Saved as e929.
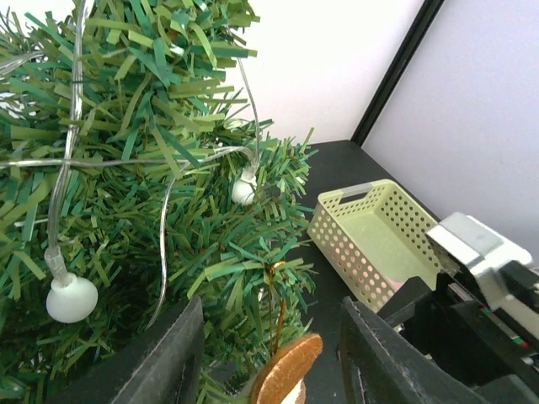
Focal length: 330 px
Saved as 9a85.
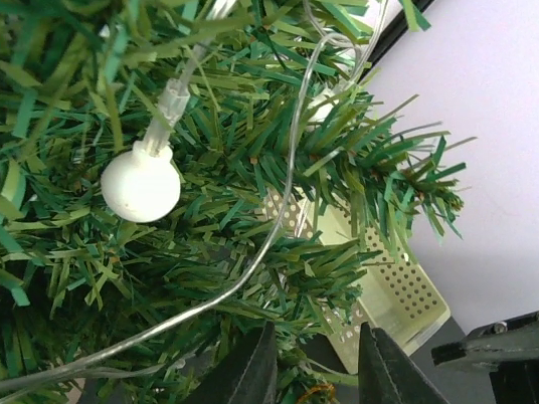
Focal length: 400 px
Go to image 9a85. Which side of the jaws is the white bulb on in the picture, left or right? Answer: left
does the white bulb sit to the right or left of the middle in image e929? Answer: left
